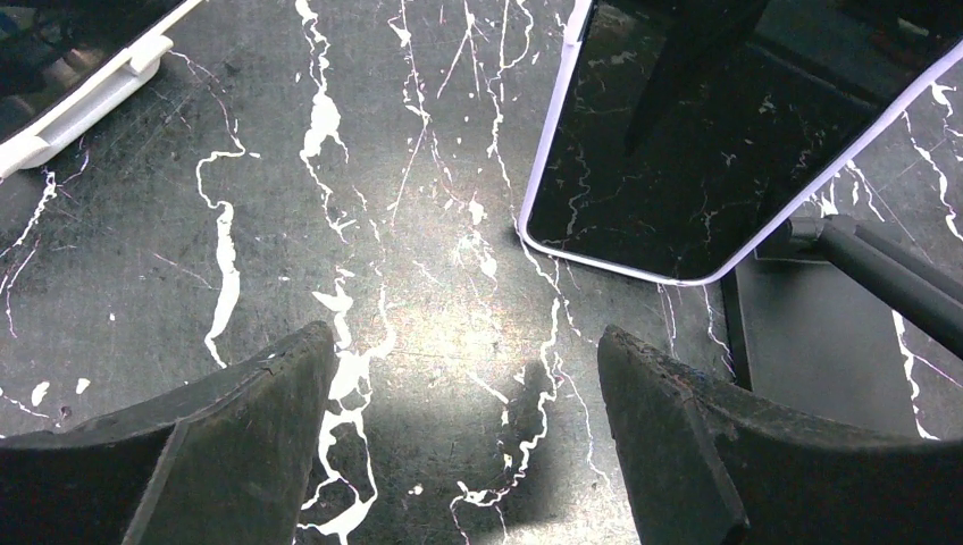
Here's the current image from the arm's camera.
Q: Estimate depth: the phone at (723, 97). Answer in centimetres.
A: 12.4 cm, roughly.
Q: Side offset from my fingertips to the phone at (723, 97), in centimetres?
A: Close to 6.6 cm to the right.
